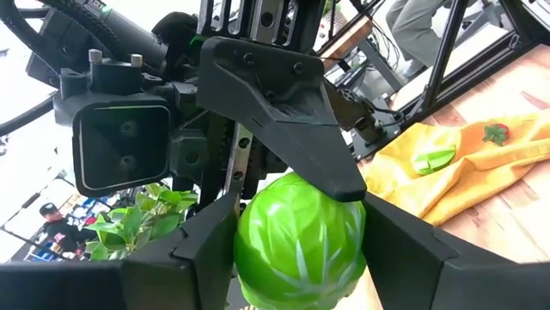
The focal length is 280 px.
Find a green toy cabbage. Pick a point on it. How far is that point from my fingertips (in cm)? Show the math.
Where the fingertips would meet: pixel (302, 206), depth ≈ 11.0 cm
Green toy cabbage: pixel (301, 262), depth ≈ 7.9 cm
Forward = object depth - fingertip depth = 7.9 - 11.0 = -3.1 cm
Right of the fingertips ≈ -0.3 cm
Down from the fingertips ≈ 1.1 cm
Straight-line distance = √(forward² + right² + down²) = √((-3.1)² + (-0.3)² + 1.1²) = 3.3 cm
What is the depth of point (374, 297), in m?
0.474
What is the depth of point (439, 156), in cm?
52.2
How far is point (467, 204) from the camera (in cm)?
44.5
